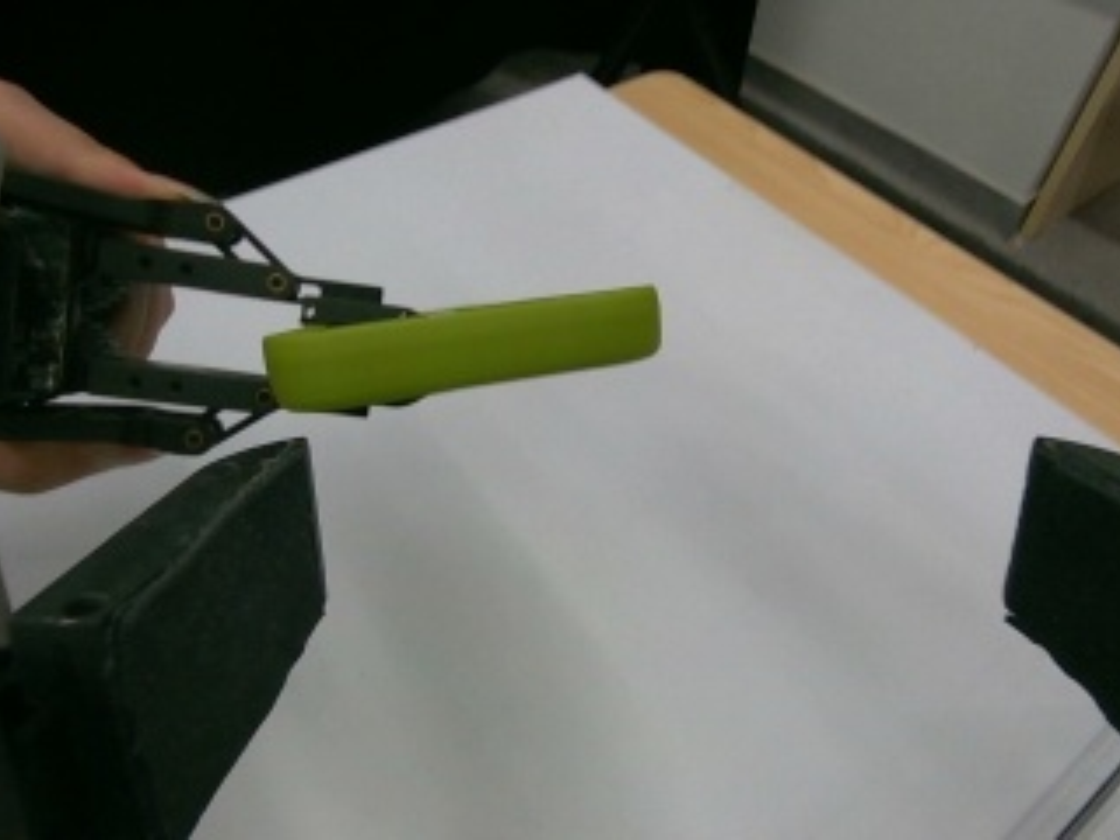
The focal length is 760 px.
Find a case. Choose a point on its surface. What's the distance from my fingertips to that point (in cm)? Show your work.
Where the fingertips would meet: at (656, 463), depth ≈ 11.2 cm
Case: at (470, 344), depth ≈ 13.4 cm
Forward = object depth - fingertip depth = 13.4 - 11.2 = 2.2 cm
Right of the fingertips ≈ -3.1 cm
Down from the fingertips ≈ -2.0 cm
Distance = sqrt(forward^2 + right^2 + down^2) = sqrt(2.2^2 + (-3.1)^2 + (-2.0)^2) = 4.3 cm
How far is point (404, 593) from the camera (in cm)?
35.3
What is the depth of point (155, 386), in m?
0.21
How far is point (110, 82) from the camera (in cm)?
103.3
